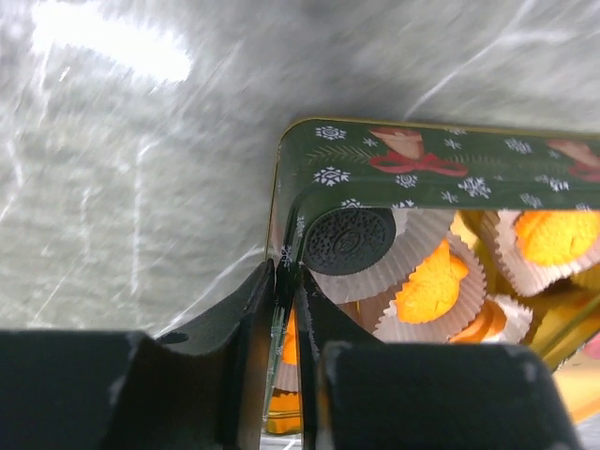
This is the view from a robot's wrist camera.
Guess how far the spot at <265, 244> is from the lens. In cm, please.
approximately 19.3 cm

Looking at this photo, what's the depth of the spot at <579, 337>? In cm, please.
approximately 19.6 cm

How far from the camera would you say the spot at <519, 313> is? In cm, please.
approximately 20.9 cm

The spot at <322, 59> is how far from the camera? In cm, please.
approximately 13.7 cm

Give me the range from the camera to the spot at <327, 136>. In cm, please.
approximately 14.3 cm

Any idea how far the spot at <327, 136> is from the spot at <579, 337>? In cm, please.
approximately 17.8 cm

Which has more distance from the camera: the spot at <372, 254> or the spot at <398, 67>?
the spot at <372, 254>

